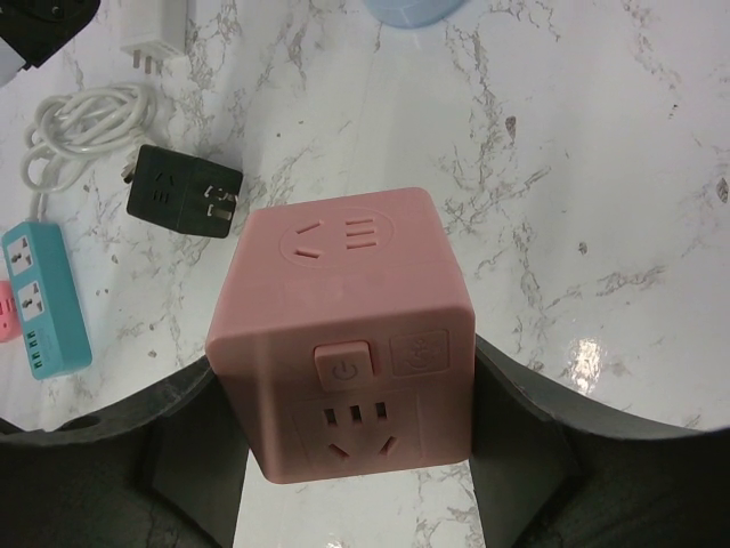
Input: I need to know if the spot at (x=305, y=368) is closer than 5cm to the camera. Yes or no?
Output: no
Input: Please compute the straight-line distance between the spot at (x=513, y=59) and the spot at (x=727, y=363). Round it.
Output: 23cm
Input: From this vantage point, how far off is the spot at (x=598, y=201)? Round it.
Output: 28cm
Input: Which is further off, the spot at (x=513, y=59) or the spot at (x=727, y=363)?
Output: the spot at (x=513, y=59)
Input: What's the range from the camera to the spot at (x=293, y=90)? Round it.
Output: 37cm
Input: What's the depth to the spot at (x=699, y=113)? Round it.
Output: 26cm
Input: What is the depth value of the spot at (x=552, y=85)? Round it.
Output: 29cm
